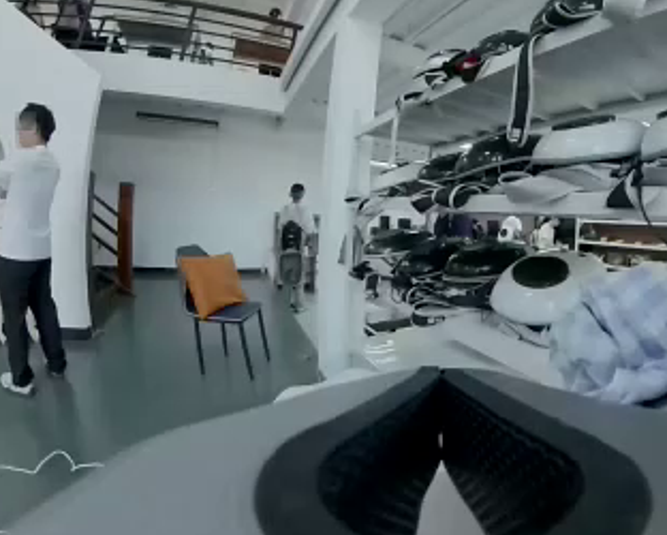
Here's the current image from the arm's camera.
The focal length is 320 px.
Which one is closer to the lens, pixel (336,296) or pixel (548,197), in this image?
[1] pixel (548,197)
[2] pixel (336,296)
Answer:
[1]
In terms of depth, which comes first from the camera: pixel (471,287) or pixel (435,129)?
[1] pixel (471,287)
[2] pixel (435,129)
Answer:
[1]
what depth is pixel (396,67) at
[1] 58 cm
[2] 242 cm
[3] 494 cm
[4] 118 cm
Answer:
[2]
